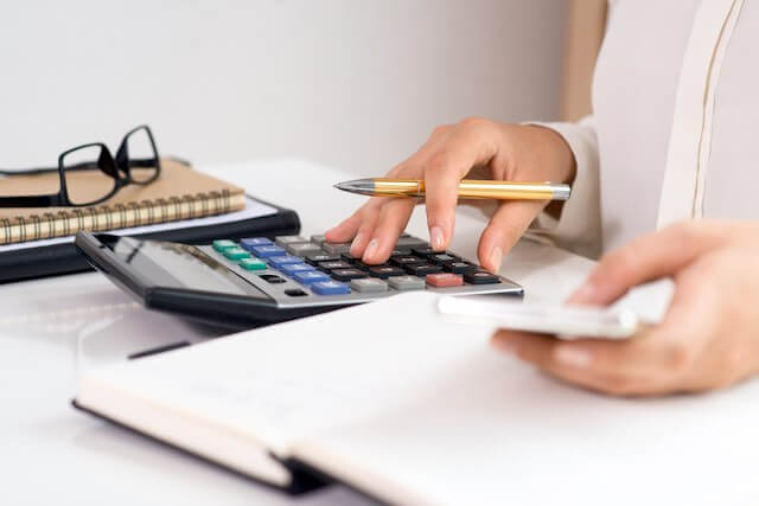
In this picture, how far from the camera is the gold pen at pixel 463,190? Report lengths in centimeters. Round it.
It's about 79 cm away.
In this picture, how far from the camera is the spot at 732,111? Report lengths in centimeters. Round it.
It's about 85 cm away.
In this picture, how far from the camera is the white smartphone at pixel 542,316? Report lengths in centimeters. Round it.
It's about 53 cm away.
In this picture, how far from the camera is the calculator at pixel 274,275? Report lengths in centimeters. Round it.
It's about 72 cm away.
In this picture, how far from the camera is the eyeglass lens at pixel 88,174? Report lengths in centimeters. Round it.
It's about 92 cm away.
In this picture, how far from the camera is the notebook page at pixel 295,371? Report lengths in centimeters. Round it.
It's about 59 cm away.
